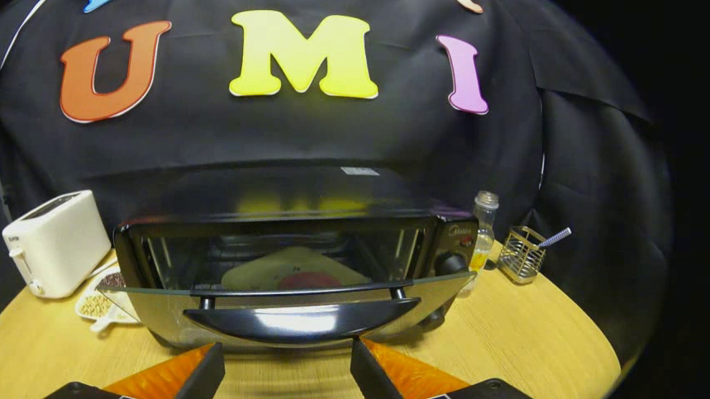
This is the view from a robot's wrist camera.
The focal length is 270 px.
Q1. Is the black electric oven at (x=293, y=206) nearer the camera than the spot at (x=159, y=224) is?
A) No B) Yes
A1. A)

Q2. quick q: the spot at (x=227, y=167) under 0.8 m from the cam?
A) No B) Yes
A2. B)

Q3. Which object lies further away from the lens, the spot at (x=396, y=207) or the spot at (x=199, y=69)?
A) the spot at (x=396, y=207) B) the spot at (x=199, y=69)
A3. B)

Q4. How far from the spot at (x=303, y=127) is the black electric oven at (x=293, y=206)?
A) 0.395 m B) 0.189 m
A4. A)

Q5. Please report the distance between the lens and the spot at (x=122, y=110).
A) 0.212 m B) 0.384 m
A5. B)

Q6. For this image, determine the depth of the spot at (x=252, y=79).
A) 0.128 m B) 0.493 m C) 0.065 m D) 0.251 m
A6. B)

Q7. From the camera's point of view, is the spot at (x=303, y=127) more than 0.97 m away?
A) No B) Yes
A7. A)

